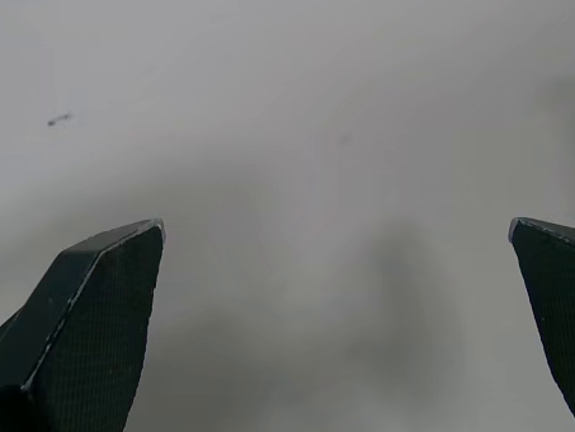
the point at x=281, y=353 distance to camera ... 5.3 in
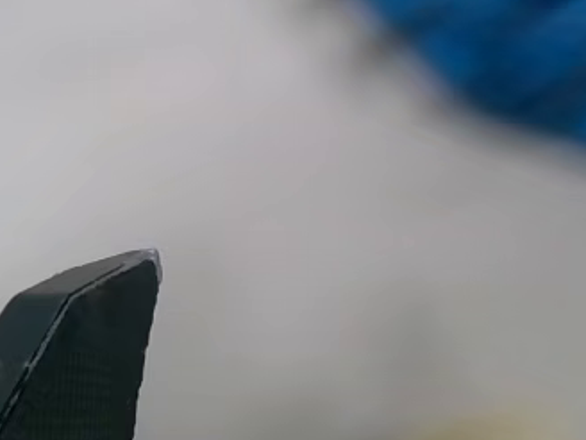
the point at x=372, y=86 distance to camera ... 9.5 in
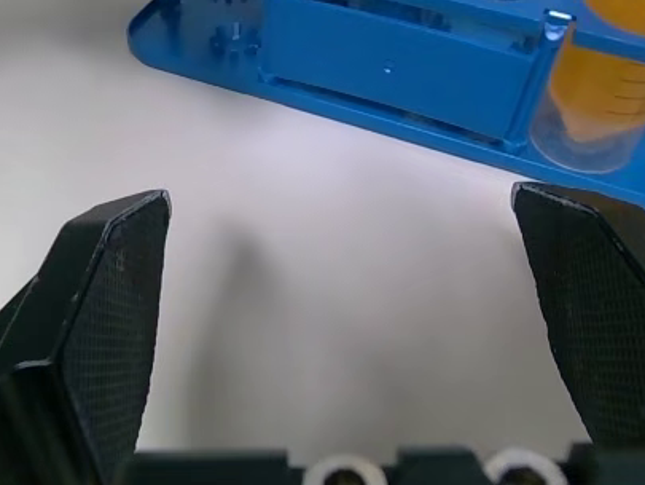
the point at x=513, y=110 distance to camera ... 6.2 in
